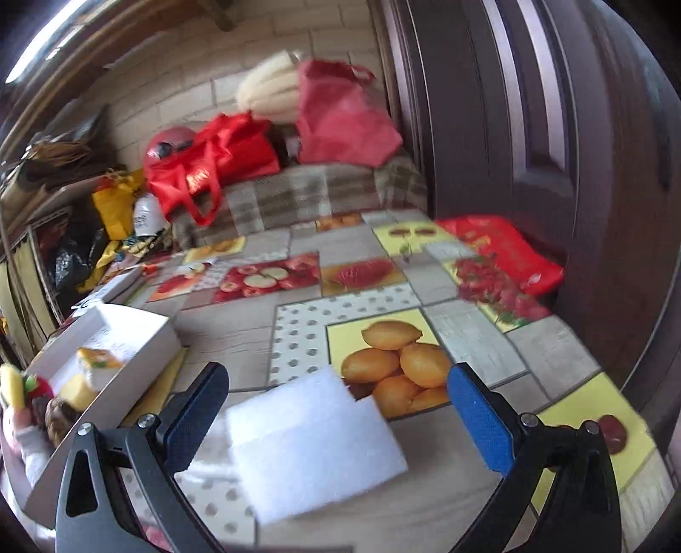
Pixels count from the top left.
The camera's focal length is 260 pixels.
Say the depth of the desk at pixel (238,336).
The z-distance from the camera to the desk at pixel (238,336) is 26.8 cm.

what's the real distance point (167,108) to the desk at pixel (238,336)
Measured in 3D, the distance from point (167,108) to the desk at pixel (238,336) is 111.5 cm.

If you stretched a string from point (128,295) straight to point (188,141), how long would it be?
The 3D distance between point (128,295) and point (188,141) comes to 58.5 cm.

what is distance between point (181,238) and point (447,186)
The 3D distance between point (181,238) and point (447,186) comes to 78.8 cm.

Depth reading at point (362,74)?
From the viewpoint of this photo, point (362,74) is 68.2 cm away.

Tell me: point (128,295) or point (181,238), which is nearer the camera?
Of the two, point (128,295) and point (181,238), the one nearest the camera is point (128,295).

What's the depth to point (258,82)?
Point (258,82) sits 55.4 cm from the camera.

